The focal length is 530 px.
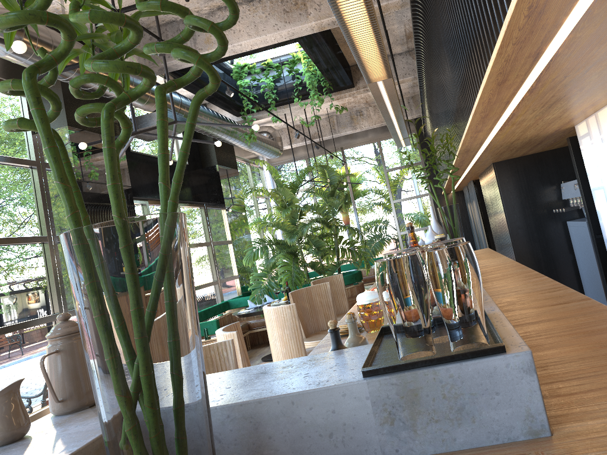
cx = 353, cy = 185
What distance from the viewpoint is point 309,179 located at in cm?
1368

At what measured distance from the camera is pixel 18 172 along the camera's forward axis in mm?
5406

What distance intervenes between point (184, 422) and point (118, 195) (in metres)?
0.37

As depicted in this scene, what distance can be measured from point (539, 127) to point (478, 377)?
3.69 meters

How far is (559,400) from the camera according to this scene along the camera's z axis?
1081 mm

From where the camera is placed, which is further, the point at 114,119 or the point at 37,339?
the point at 37,339

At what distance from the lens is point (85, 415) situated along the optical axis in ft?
3.90

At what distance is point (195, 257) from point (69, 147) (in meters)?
3.64

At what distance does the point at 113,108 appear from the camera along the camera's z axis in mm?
832

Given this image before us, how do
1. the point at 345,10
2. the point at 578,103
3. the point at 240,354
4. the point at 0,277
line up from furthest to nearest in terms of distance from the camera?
1. the point at 0,277
2. the point at 578,103
3. the point at 240,354
4. the point at 345,10

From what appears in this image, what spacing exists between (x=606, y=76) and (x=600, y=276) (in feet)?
11.3

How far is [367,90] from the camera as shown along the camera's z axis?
9.40 meters

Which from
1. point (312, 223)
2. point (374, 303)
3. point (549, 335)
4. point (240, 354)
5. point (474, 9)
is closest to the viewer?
point (549, 335)

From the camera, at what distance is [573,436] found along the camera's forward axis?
91 centimetres

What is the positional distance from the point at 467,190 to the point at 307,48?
18.1 feet

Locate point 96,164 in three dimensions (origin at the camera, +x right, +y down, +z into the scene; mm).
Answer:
(-2931, -240, 5993)

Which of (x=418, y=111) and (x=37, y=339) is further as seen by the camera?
(x=418, y=111)

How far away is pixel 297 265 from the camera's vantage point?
940cm

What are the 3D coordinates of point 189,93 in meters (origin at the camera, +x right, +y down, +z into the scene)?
(-2.80, -1.57, 8.97)

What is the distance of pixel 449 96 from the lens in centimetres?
490

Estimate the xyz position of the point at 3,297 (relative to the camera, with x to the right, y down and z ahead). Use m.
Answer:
(-3.24, 1.03, 4.87)

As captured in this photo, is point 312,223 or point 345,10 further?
point 312,223

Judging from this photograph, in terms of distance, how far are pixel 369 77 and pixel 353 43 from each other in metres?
0.58
